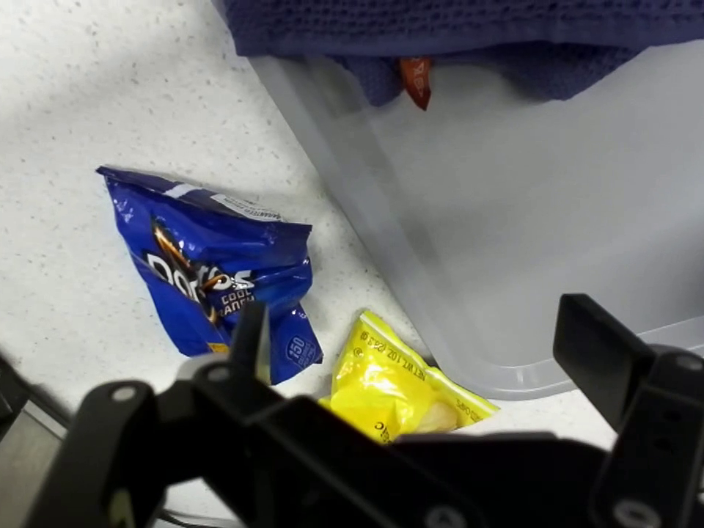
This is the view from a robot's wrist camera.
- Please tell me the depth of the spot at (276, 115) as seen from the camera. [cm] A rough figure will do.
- 27 centimeters
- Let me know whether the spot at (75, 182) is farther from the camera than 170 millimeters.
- yep
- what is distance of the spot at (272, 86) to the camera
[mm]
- 247 millimeters
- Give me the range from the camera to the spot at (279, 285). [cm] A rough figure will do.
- 30 centimeters
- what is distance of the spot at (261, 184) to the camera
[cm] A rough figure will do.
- 30 centimeters
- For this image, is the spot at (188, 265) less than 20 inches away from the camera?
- yep
